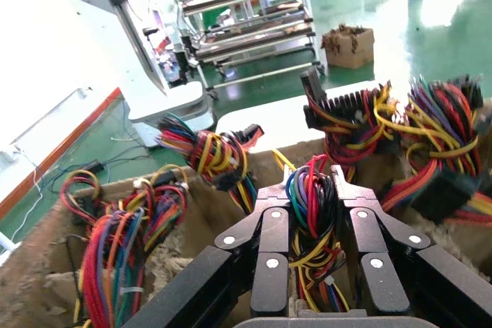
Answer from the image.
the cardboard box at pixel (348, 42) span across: 47.5 centimeters.
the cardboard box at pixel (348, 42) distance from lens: 277.0 centimeters.
